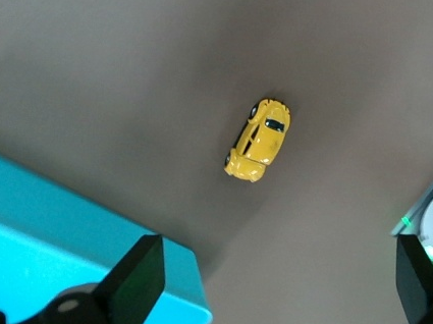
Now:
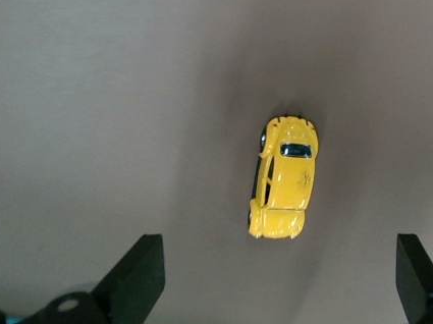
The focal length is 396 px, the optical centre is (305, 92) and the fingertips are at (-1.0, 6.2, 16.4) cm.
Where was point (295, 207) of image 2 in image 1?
[262, 161]
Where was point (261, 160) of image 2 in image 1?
[248, 124]
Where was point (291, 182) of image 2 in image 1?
[266, 145]
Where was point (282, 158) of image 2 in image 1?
[264, 127]
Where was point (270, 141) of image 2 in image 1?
[259, 113]
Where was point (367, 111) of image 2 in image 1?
[327, 112]
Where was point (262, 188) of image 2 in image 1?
[244, 143]
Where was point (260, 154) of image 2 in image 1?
[249, 120]
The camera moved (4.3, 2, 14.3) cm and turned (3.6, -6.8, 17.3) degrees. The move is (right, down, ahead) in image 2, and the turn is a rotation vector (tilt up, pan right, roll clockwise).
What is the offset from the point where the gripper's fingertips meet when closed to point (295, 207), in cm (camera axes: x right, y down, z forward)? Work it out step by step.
Same point in image 1: (262, 161)
Lens distortion: small
Corrected for the turn = (262, 161) rotated by (-3.6, 6.8, -17.3) degrees = (335, 189)
Disparity in x = 335 − 295 = 40 px
Pixels from centre = 335 − 305 = 30 px
Depth = (focal length × move right − pixels from centre × move ahead) ÷ disparity = (396 × 4.3 − 30 × 14.3) ÷ 40 = (1702.8 − 429) ÷ 40 = 1273.8 ÷ 40 = 31.8 cm
Right of the camera = (x − centre x) × depth ÷ focal length = (295 − 305) × 31.8 ÷ 396 = -0.8 cm
Down from the camera = (y − centre y) × depth ÷ focal length = (207 − 92) × 31.8 ÷ 396 = 9.2 cm
Offset = (right, down, depth) − fingertips = (-0.8, 9.2, 31.8) − (-1.0, 6.2, 16.4) = (0.2, 3.0, 15.4) cm
Is that point where the fingertips would close? no
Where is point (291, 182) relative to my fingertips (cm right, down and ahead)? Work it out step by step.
Same point in image 1: (266, 145)
Lens distortion: small
Corrected for the turn = (266, 145) rotated by (-3.6, 6.8, -17.3) degrees = (334, 172)
Disparity in x = 334 − 291 = 43 px
Pixels from centre = 334 − 305 = 29 px
Depth = (focal length × move right − pixels from centre × move ahead) ÷ disparity = (396 × 4.3 − 29 × 14.3) ÷ 43 = (1702.8 − 414.7) ÷ 43 = 1288.1 ÷ 43 = 30.0 cm
Right of the camera = (x − centre x) × depth ÷ focal length = (291 − 305) × 30.0 ÷ 396 = -1.1 cm
Down from the camera = (y − centre y) × depth ÷ focal length = (182 − 92) × 30.0 ÷ 396 = 6.8 cm
Offset = (right, down, depth) − fingertips = (-1.1, 6.8, 30.0) − (-1.0, 6.2, 16.4) = (-0.1, 0.6, 13.6) cm
Is that point where the fingertips would close? no
